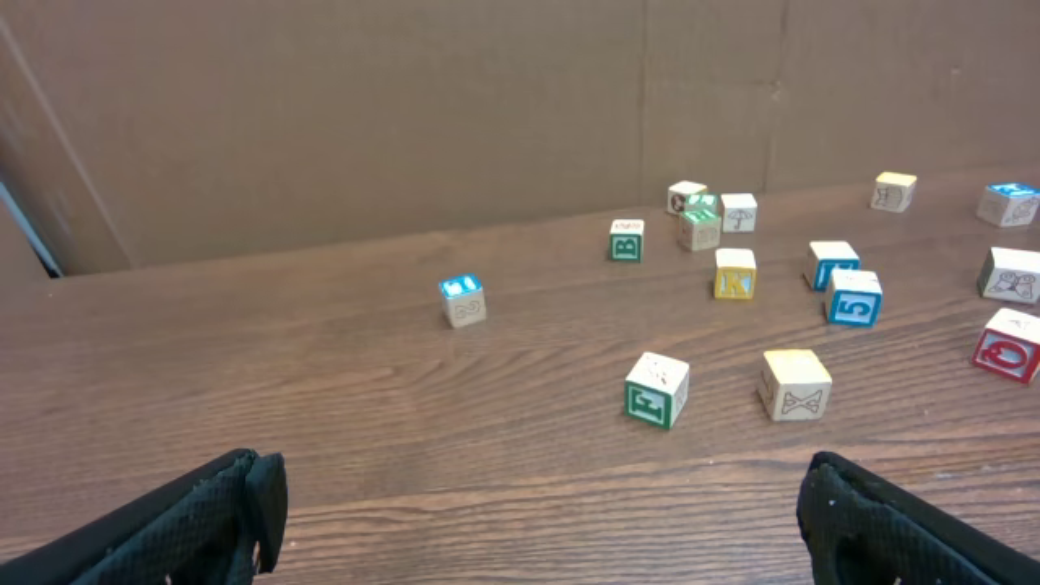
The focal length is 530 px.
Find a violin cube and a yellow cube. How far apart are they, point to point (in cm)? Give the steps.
Violin cube: pixel (1009, 275), depth ≈ 38.3 cm
Yellow cube: pixel (735, 260), depth ≈ 42.7 cm
Difference in the image plane ≈ 18.6 cm
Depth difference = 42.7 − 38.3 = 4.4 cm
Total distance = √(difference in the image plane² + depth difference²) = √(18.6² + 4.4²) = 19.1 cm
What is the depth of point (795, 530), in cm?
25.6
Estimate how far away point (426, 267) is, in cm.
54.8
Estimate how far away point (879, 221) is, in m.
0.522
